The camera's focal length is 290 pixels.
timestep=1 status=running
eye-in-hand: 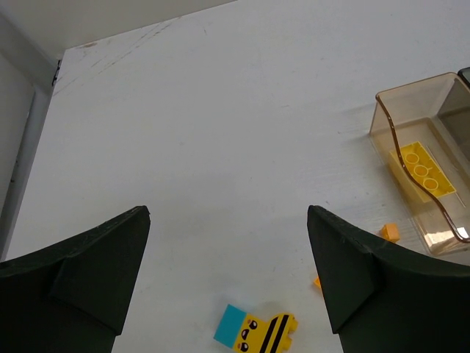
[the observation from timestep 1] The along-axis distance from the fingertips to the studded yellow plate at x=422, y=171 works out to 0.104 m.
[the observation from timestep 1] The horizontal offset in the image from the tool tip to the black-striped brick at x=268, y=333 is 0.032 m right.
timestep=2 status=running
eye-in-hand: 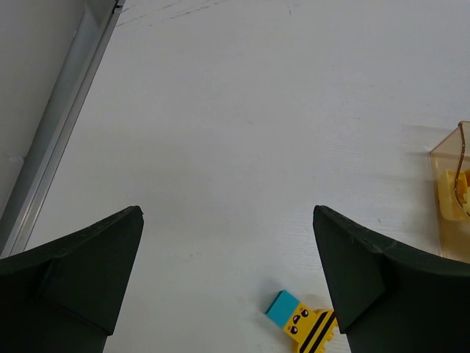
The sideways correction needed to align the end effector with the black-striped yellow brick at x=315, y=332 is 0.080 m right.
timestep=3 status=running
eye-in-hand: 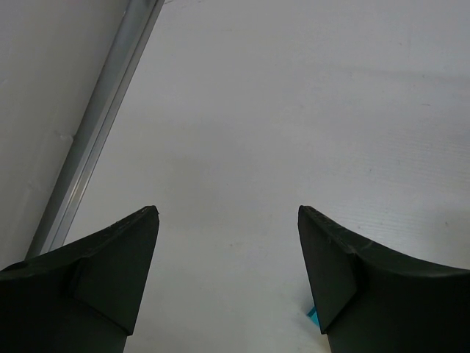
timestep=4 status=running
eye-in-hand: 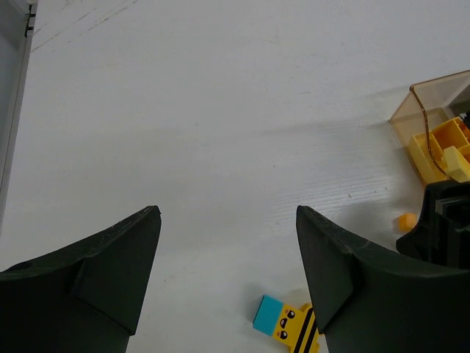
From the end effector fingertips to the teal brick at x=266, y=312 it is 0.162 m.
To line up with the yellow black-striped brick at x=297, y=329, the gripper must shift right.
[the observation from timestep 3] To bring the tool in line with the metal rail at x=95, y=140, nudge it left.
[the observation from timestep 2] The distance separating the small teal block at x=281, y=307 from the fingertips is 0.176 m.
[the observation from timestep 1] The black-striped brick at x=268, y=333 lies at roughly 0.243 m from the camera.
